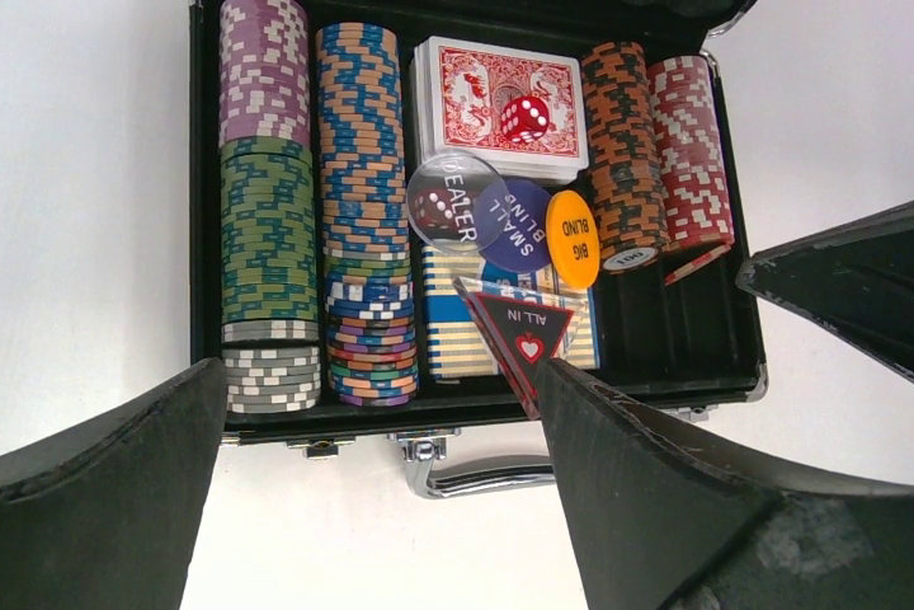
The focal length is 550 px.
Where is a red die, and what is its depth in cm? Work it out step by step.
Pixel: (524, 117)
Endpoints: (500, 119), (547, 119)
Size in pixels = 547 - 500 = 47 px
Real size ~ 2.3 cm
Distance from the camera = focal length * real size / size in pixels = 550 * 2.3 / 47 = 26.9 cm
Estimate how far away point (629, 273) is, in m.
0.31
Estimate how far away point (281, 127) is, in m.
0.23
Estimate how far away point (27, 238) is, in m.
0.24
